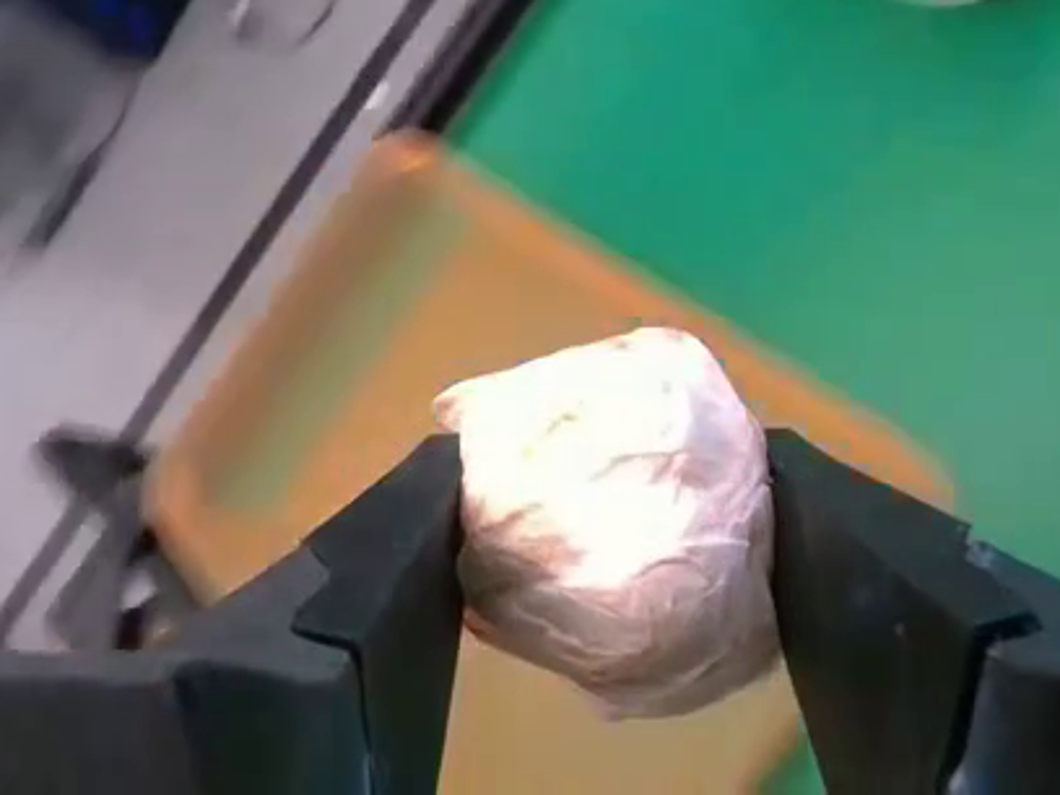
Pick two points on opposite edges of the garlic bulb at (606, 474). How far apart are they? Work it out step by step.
Real size ≈ 4.3 cm
Endpoints: (587, 343), (642, 716)
Apparent size = sqrt((642 - 587)^2 + (716 - 343)^2) = 377 px
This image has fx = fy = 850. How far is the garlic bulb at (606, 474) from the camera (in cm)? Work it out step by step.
Distance from the camera = focal length * real size / apparent size = 850 * 4.3 / 377 = 9.7 cm
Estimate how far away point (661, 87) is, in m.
0.369
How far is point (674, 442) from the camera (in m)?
0.092
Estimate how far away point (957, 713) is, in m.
0.061
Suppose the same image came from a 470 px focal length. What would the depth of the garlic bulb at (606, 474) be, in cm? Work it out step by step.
Distance from the camera = focal length * real size / apparent size = 470 * 4.3 / 377 = 5.4 cm
